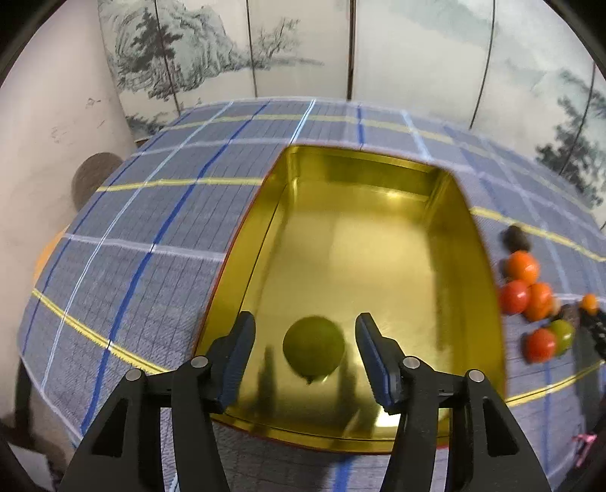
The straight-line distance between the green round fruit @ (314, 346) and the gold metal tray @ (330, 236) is 11.1 cm.
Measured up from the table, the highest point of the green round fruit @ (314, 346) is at 3.4 cm.
